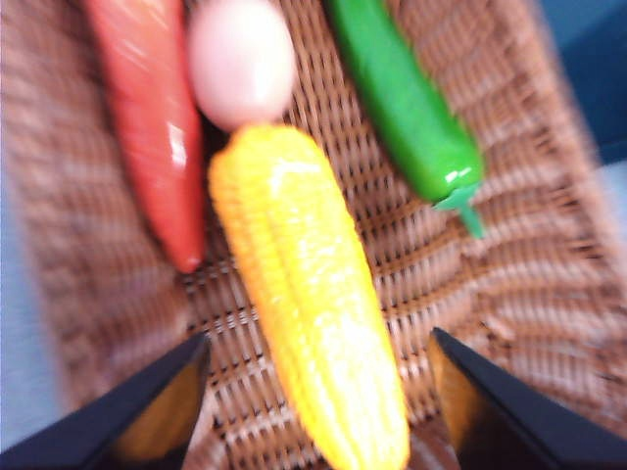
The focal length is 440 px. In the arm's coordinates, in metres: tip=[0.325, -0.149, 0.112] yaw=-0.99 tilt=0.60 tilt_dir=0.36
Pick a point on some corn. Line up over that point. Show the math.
Corn: pixel (309, 305)
Going straight down, the gripper lands at: (311, 341)
Offset right in the picture ~ 0.000 m
Offset up in the picture ~ 0.012 m
Picture right, in the arm's axes = (cos(yaw), sin(yaw)) = (cos(-0.99), sin(-0.99)) = (0.549, -0.836)
Picture up, in the arm's axes = (-sin(yaw), cos(yaw)) = (0.836, 0.549)
Move = offset right * picture right + offset up * picture up = 0.000 * (0.549, -0.836) + 0.012 * (0.836, 0.549) = (0.010, 0.007) m
Target = tip + move = (0.325, -0.149) + (0.010, 0.007) = (0.335, -0.142) m
Distance to move = sqrt(0.010**2 + 0.007**2) = 0.012 m
Already lined up (within 0.02 m)? 0.012 < 0.02, so yes
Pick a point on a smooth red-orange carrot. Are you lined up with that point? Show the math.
Smooth red-orange carrot: pixel (153, 127)
Going straight down, the gripper lands at: (311, 341)
Offset right in the picture ~ -0.059 m
Offset up in the picture ~ 0.079 m
Picture right, in the arm's axes = (cos(yaw), sin(yaw)) = (cos(-0.99), sin(-0.99)) = (0.549, -0.836)
Picture up, in the arm's axes = (-sin(yaw), cos(yaw)) = (0.836, 0.549)
Move = offset right * picture right + offset up * picture up = -0.059 * (0.549, -0.836) + 0.079 * (0.836, 0.549) = (0.034, 0.093) m
Target = tip + move = (0.325, -0.149) + (0.034, 0.093) = (0.359, -0.056) m
Distance to move = sqrt(0.034**2 + 0.093**2) = 0.099 m
Lined up (within 0.02 m)? 0.099 >= 0.02, so no
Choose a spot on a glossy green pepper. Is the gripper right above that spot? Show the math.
Glossy green pepper: pixel (407, 103)
Going straight down, the gripper lands at: (311, 341)
Offset right in the picture ~ 0.043 m
Offset up in the picture ~ 0.098 m
Picture right, in the arm's axes = (cos(yaw), sin(yaw)) = (cos(-0.99), sin(-0.99)) = (0.549, -0.836)
Picture up, in the arm's axes = (-sin(yaw), cos(yaw)) = (0.836, 0.549)
Move = offset right * picture right + offset up * picture up = 0.043 * (0.549, -0.836) + 0.098 * (0.836, 0.549) = (0.106, 0.018) m
Target = tip + move = (0.325, -0.149) + (0.106, 0.018) = (0.431, -0.131) m
Distance to move = sqrt(0.106**2 + 0.018**2) = 0.108 m
Lined up (within 0.02 m)? 0.108 >= 0.02, so no
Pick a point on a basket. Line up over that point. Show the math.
Basket: pixel (508, 294)
Going straight down, the gripper lands at: (311, 341)
Offset right in the picture ~ 0.094 m
Offset up in the picture ~ 0.020 m
Picture right, in the arm's axes = (cos(yaw), sin(yaw)) = (cos(-0.99), sin(-0.99)) = (0.549, -0.836)
Picture up, in the arm's axes = (-sin(yaw), cos(yaw)) = (0.836, 0.549)
Move = offset right * picture right + offset up * picture up = 0.094 * (0.549, -0.836) + 0.020 * (0.836, 0.549) = (0.068, -0.068) m
Target = tip + move = (0.325, -0.149) + (0.068, -0.068) = (0.393, -0.217) m
Distance to move = sqrt(0.068**2 + (-0.068)**2) = 0.096 m
Already lined up (within 0.02 m)? 0.096 >= 0.02, so no
